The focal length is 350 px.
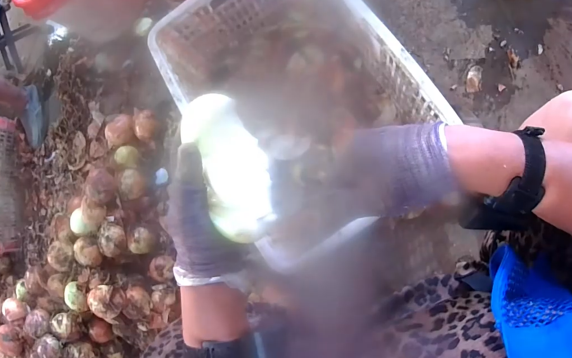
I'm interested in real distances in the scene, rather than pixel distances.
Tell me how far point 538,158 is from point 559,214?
5.5cm

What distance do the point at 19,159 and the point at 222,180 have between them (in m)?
1.078

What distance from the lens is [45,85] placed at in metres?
1.009

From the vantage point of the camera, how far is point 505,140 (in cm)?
23.8

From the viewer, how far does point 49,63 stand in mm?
1006

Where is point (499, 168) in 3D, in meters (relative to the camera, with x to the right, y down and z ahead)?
(0.167, -0.008, 0.233)

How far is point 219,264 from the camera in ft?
1.007

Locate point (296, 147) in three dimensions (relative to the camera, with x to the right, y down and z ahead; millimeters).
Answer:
(18, -56, 619)

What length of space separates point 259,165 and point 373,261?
0.459m

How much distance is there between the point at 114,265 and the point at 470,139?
2.875 feet

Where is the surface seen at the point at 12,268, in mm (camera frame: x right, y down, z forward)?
(-1051, 335, 967)

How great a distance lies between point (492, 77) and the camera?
2.349 ft

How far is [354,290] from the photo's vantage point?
0.682 metres

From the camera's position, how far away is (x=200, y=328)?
0.298 m

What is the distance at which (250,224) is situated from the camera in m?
0.292

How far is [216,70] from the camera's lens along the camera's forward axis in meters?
0.803
